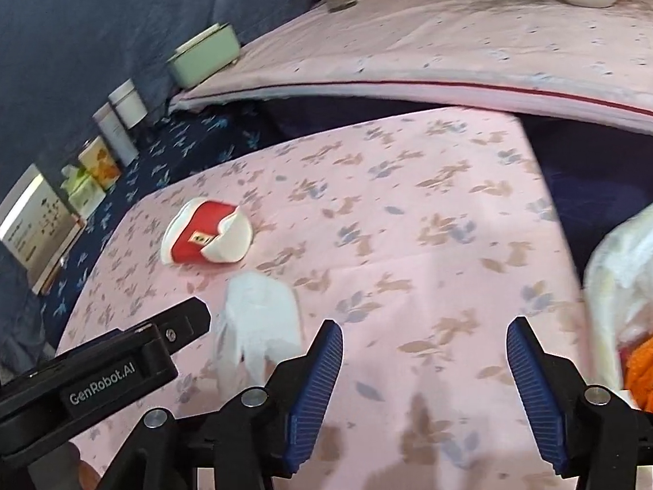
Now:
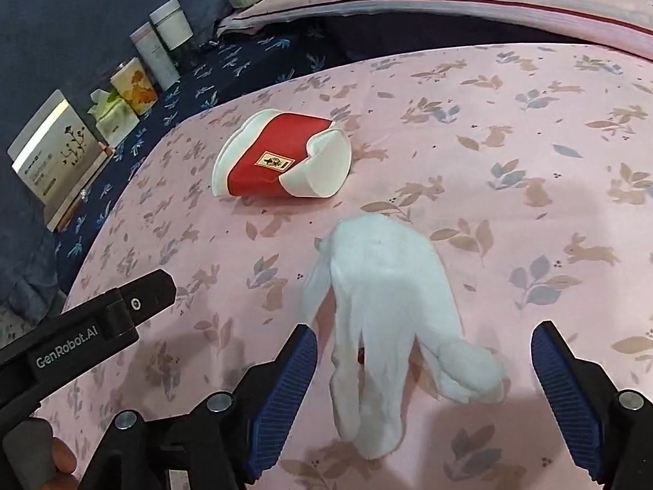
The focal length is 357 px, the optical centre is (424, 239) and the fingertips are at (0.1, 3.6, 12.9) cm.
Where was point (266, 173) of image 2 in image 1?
[196, 246]
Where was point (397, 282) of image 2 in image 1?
[262, 313]
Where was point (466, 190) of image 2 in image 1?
[319, 249]
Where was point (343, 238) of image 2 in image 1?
[232, 288]
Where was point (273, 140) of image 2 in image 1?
[199, 222]
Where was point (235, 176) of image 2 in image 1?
[176, 250]
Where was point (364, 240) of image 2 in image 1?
[242, 288]
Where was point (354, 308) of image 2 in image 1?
[237, 330]
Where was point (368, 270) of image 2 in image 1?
[244, 307]
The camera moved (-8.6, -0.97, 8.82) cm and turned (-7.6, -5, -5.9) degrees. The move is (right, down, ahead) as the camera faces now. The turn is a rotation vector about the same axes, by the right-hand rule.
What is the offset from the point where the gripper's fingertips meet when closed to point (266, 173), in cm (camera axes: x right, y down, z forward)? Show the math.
Match in image 1: (196, 246)
Lens distortion: too large to triangulate
Estimated depth ≈ 21.6 cm
Right of the camera ≈ -10.4 cm
Down from the camera ≈ -4.4 cm
From the fingertips = (right, down, depth) - fingertips = (-10.4, -4.4, 21.6) - (0.1, 3.6, 12.9) = (-10.5, -8.0, 8.7) cm
Between the fingers? no
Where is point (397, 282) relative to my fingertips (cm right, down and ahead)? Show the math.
Match in image 1: (262, 313)
Lens distortion: too large to triangulate
Estimated depth ≈ 15.9 cm
Right of the camera = (x - centre x) · depth / focal length = (397 - 424) · 15.9 / 357 = -1.2 cm
Down from the camera = (y - centre y) · depth / focal length = (282 - 239) · 15.9 / 357 = 1.9 cm
From the fingertips = (right, down, depth) - fingertips = (-1.2, 1.9, 15.9) - (0.1, 3.6, 12.9) = (-1.3, -1.7, 3.0) cm
Between the fingers? no
